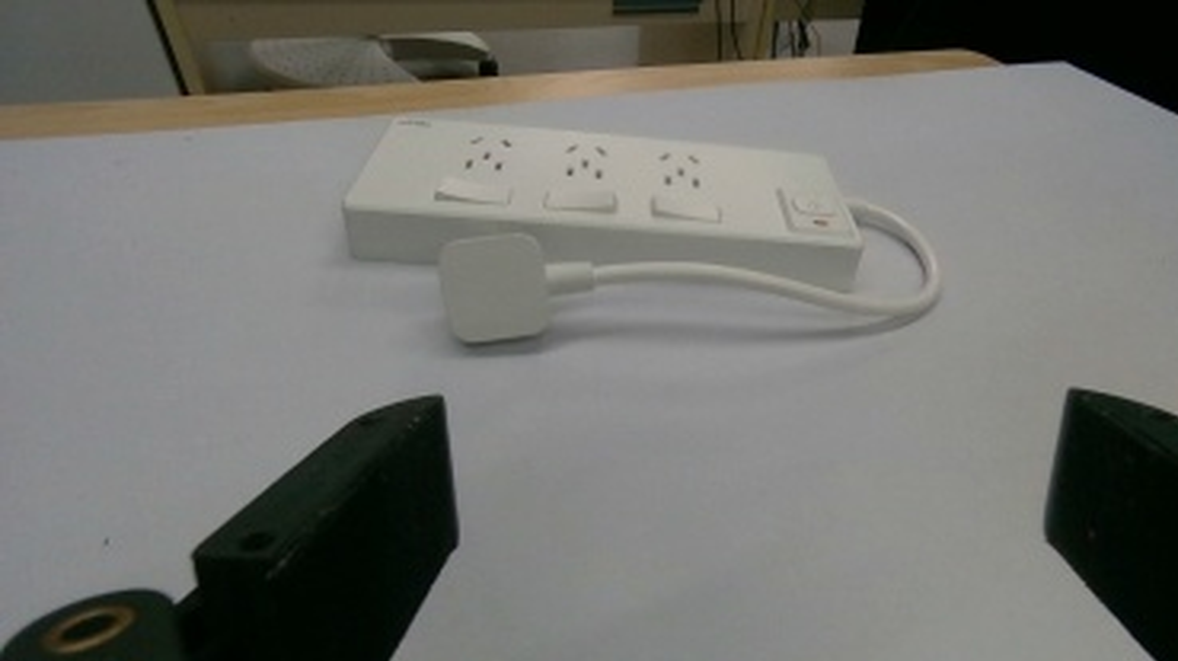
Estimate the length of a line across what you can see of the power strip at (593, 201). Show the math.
Real span ~ 20.8 cm
Edges: (353, 186), (850, 219)
Span in pixels = sqrt((850 - 353)**2 + (219 - 186)**2) = 498 px
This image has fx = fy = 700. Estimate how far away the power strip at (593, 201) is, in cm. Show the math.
Distance = focal length * real span / span in pixels = 700 * 20.8 / 498 = 29.2 cm
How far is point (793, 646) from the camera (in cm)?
18.4
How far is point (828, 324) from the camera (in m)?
0.291
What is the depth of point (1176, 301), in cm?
34.0
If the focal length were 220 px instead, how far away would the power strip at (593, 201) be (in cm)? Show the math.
Distance = focal length * real span / span in pixels = 220 * 20.8 / 498 = 9.2 cm
